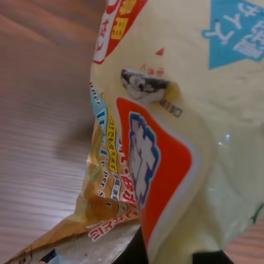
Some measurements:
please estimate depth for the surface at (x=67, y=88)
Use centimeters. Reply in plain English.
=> I'd estimate 20.5 centimetres.
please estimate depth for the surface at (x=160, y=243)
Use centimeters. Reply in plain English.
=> I'd estimate 6.5 centimetres.
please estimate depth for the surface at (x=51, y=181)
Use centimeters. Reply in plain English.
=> I'd estimate 21.9 centimetres.
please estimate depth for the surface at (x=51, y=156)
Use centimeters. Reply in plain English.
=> I'd estimate 21.5 centimetres.
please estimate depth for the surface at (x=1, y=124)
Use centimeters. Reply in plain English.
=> I'd estimate 20.8 centimetres.
